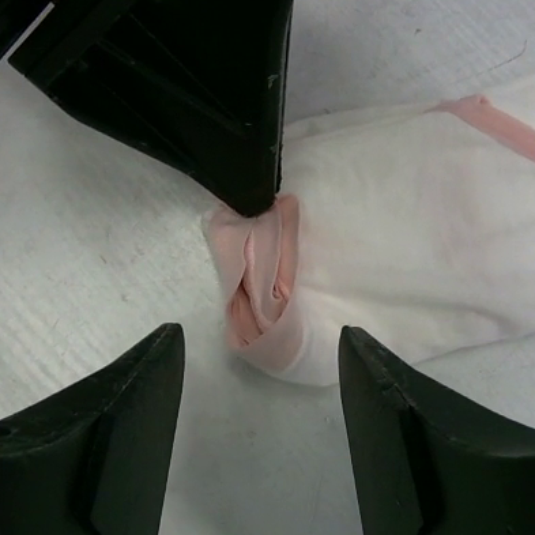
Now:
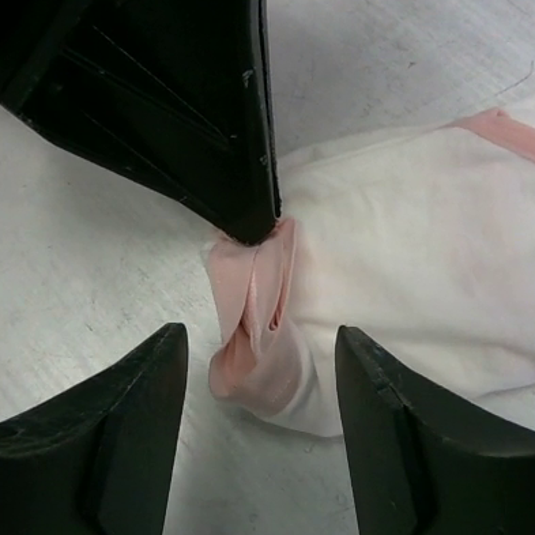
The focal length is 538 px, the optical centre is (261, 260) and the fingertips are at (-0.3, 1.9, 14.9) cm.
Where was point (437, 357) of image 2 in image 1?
[417, 318]
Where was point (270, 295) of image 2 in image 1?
[270, 266]
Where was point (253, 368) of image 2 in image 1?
[255, 329]
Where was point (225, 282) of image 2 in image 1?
[225, 249]
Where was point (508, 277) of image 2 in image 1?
[482, 250]
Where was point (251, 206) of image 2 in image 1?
[254, 184]
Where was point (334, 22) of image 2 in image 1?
out of view
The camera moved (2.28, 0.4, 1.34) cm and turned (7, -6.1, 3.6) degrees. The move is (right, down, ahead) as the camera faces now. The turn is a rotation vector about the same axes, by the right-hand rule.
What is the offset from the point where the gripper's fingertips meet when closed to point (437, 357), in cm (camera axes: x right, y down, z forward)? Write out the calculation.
Same point in image 1: (417, 318)
Lens distortion: small
With the camera's turn undone = (417, 318) rotated by (-7, 6.1, -3.6) degrees = (491, 377)
Parallax in x = 491 - 437 = 54 px
Pixels from centre = 491 - 261 = 230 px
Depth = (focal length * move right - pixels from centre * move ahead) / parallax = (538 * 2.28 - 230 * 1.34) / 54 = (1226.64 - 308.2) / 54 = 918.44 / 54 = 17.0 cm
Right of the camera = (x - centre x) * depth / focal length = (437 - 261) * 17.0 / 538 = 5.6 cm
Down from the camera = (y - centre y) * depth / focal length = (357 - 260) * 17.0 / 538 = 3.1 cm
Offset = (right, down, depth) - fingertips = (5.6, 3.1, 17.0) - (-0.3, 1.9, 14.9) = (5.9, 1.2, 2.1) cm
If I closed now, would that point be between the fingertips? no
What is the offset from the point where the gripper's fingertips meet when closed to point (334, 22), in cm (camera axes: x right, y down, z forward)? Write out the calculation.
Same point in image 1: out of view, so can't triangulate
Estimated depth ~ 20.3 cm
Right of the camera = (x - centre x) * depth / focal length = (334 - 261) * 20.3 / 538 = 2.8 cm
Down from the camera = (y - centre y) * depth / focal length = (22 - 260) * 20.3 / 538 = -9.0 cm
Offset = (right, down, depth) - fingertips = (2.8, -9.0, 20.3) - (-0.3, 1.9, 14.9) = (3.1, -10.9, 5.4) cm
If I closed now, would that point be between the fingertips? no
